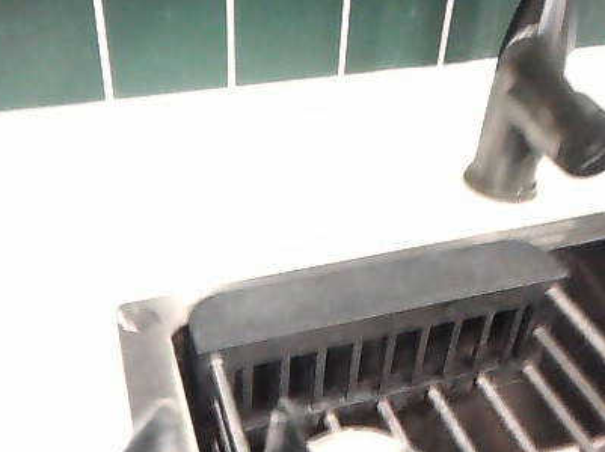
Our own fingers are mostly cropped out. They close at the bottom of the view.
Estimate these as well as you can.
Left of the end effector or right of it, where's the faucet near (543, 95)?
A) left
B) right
B) right

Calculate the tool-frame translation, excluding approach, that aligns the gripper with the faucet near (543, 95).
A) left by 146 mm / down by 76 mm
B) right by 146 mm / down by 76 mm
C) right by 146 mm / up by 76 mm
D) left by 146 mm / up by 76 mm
B) right by 146 mm / down by 76 mm

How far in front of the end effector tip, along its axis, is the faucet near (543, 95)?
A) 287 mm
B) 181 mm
A) 287 mm

